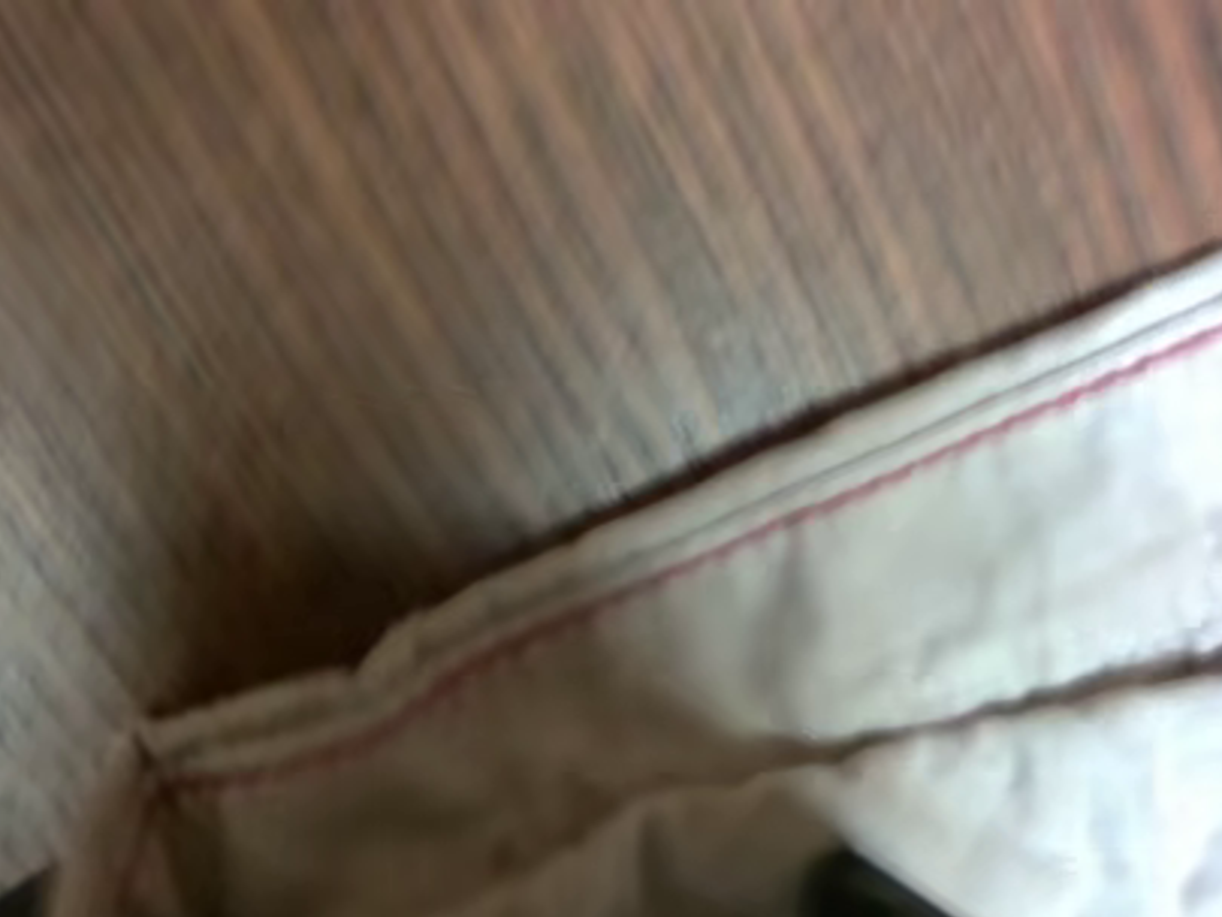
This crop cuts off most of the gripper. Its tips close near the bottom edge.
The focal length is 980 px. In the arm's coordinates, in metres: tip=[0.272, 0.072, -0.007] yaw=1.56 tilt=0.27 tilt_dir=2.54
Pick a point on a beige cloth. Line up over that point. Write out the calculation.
Beige cloth: pixel (432, 873)
Going straight down, the gripper lands at: (472, 893)
Gap right in the picture ~ -0.004 m
Gap up in the picture ~ 0.004 m
Picture right, in the arm's axes = (cos(yaw), sin(yaw)) = (cos(1.56), sin(1.56)) = (0.011, 1.000)
Picture up, in the arm's axes = (-sin(yaw), cos(yaw)) = (-1.000, 0.011)
Move = gap right * picture right + gap up * picture up = -0.004 * (0.011, 1.000) + 0.004 * (-1.000, 0.011) = (-0.004, -0.004) m
New position = tip + move = (0.272, 0.072) + (-0.004, -0.004) = (0.268, 0.068) m
Distance to move = sqrt((-0.004)**2 + (-0.004)**2) = 0.006 m
Already lined up (within 0.02 m)? 0.006 < 0.02, so yes
